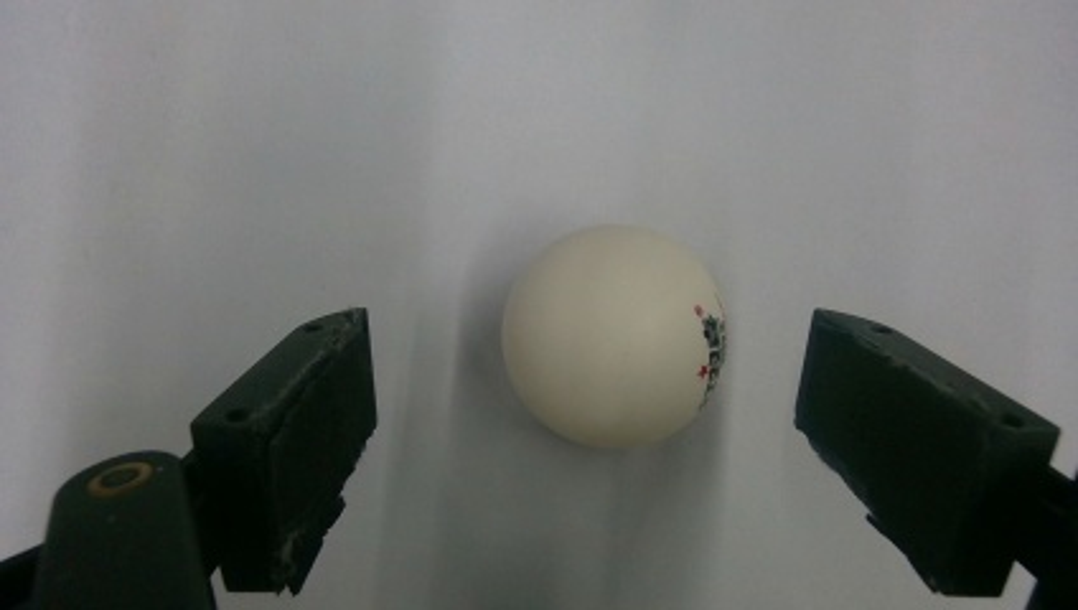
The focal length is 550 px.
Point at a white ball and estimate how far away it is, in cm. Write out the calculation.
Position in the image: (616, 321)
Edges: (502, 336), (723, 336)
Size in the image = 723 - 502 = 221 px
Real size ~ 3.7 cm
Distance from the camera = focal length * real size / size in the image = 550 * 3.7 / 221 = 9.2 cm
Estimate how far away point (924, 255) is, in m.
0.13
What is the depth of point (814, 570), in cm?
12.2
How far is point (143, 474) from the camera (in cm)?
6.1
